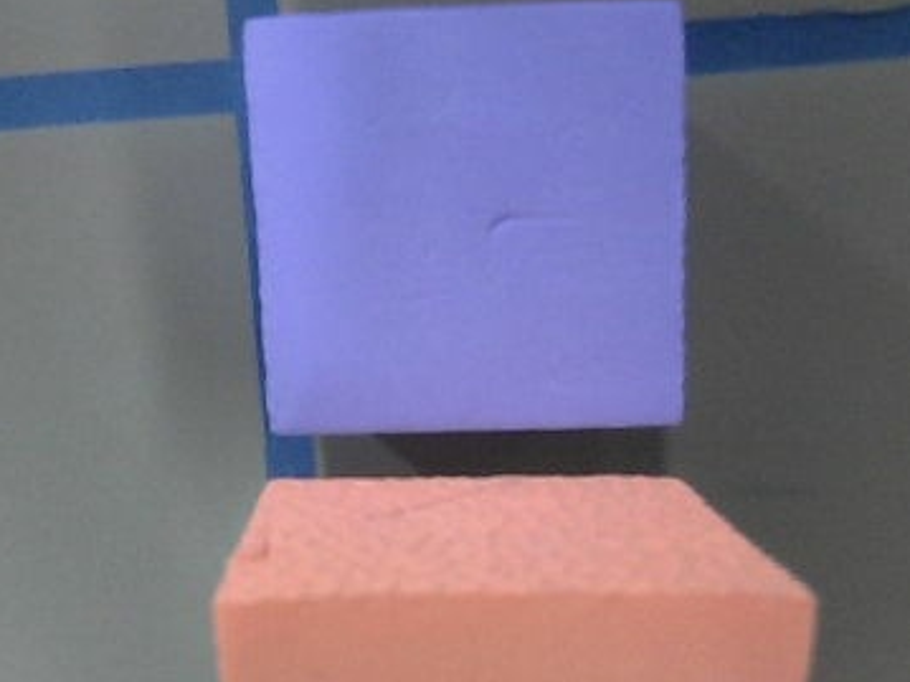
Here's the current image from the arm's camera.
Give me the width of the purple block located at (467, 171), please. 5.9 centimeters
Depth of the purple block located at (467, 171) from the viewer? 16.4 centimeters
